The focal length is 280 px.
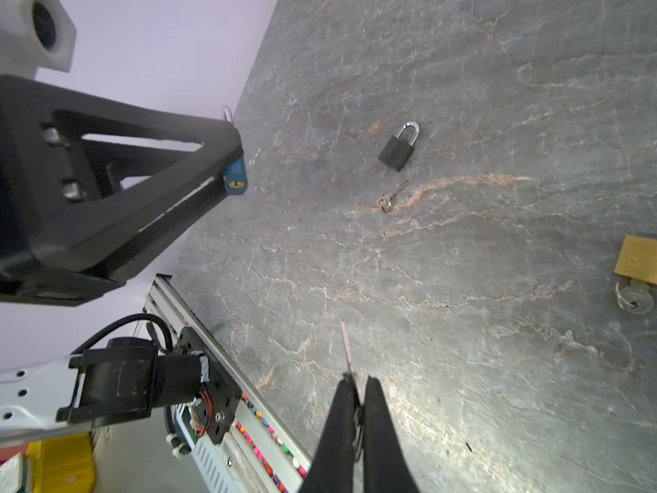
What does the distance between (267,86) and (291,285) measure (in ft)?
1.296

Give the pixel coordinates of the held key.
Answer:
[346, 347]

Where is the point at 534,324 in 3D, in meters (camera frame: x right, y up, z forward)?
(0.149, -0.053, 0.186)

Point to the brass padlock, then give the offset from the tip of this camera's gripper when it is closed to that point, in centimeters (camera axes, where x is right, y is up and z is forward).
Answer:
(648,261), offset (18.3, 3.9, 5.2)

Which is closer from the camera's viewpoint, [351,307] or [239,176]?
[239,176]

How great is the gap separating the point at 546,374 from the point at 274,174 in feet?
1.363

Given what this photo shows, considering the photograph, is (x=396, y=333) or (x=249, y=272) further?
(x=249, y=272)

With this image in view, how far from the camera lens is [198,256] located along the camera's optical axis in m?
0.571

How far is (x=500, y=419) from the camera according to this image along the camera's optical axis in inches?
7.44

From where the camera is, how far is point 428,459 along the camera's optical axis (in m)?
0.215

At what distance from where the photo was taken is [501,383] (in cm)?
19.3

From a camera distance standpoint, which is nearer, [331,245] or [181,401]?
[331,245]

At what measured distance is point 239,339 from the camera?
0.418 meters

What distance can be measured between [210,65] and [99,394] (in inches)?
23.21

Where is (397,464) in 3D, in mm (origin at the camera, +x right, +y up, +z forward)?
(15, -45, 61)

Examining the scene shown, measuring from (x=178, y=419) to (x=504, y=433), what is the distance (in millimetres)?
474

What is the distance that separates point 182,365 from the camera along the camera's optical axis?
40.7 cm

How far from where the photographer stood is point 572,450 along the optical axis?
0.161m

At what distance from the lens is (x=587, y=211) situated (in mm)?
178
